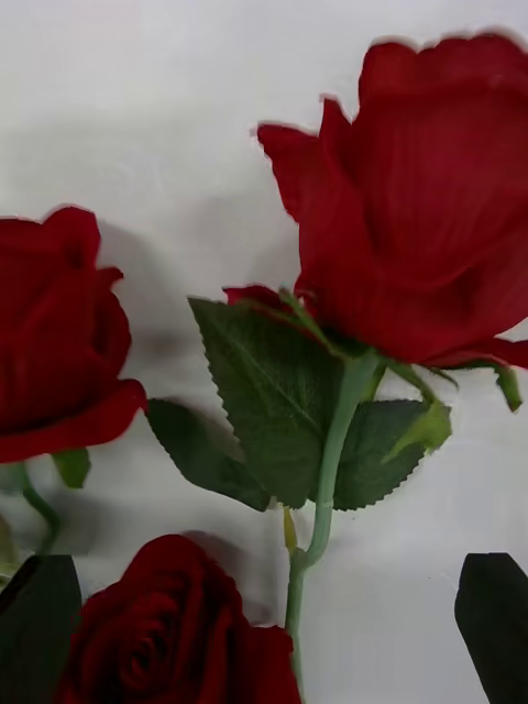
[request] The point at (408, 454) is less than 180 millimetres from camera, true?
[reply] Yes
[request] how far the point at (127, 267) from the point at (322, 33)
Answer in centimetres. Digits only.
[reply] 9.2
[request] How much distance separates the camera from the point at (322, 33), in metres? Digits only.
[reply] 0.122
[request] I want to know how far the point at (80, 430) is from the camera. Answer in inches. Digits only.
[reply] 4.5
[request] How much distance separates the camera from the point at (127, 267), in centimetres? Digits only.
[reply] 14.7
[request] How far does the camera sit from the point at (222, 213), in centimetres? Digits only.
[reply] 13.8
